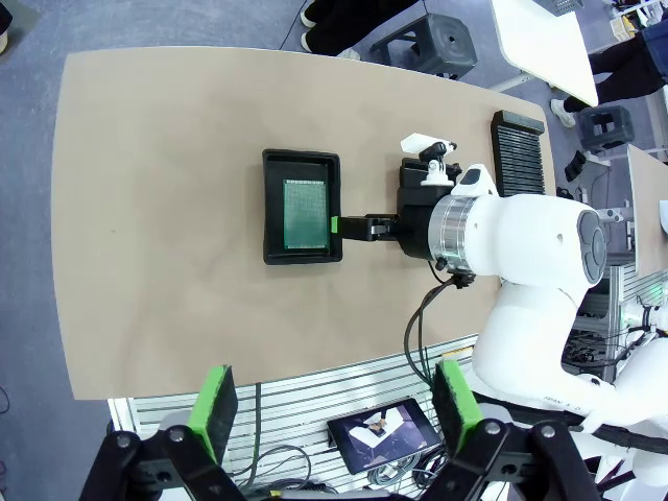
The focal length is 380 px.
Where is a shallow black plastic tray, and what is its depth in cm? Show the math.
Position in the image: (284, 164)
Endpoints: (302, 151), (302, 263)
Apparent size = 263 - 151 = 112 px
Physical size ≈ 19.1 cm
Distance = focal length * physical size / apparent size = 380 * 19.1 / 112 = 64.8 cm
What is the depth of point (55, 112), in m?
1.126
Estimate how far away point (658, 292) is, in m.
1.707
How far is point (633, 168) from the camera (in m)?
1.267
